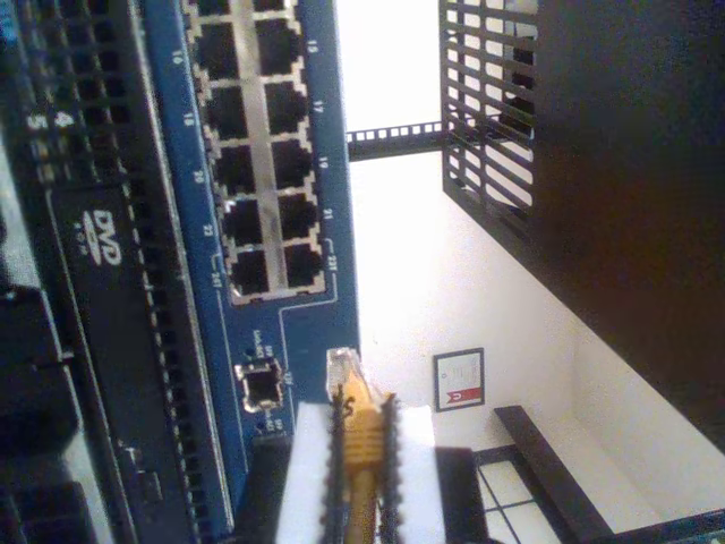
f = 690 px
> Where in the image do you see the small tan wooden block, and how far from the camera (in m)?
can't see any small tan wooden block
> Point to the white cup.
white cup not visible
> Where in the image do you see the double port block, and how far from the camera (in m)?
(255, 149), 0.170m
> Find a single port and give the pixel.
(262, 387)
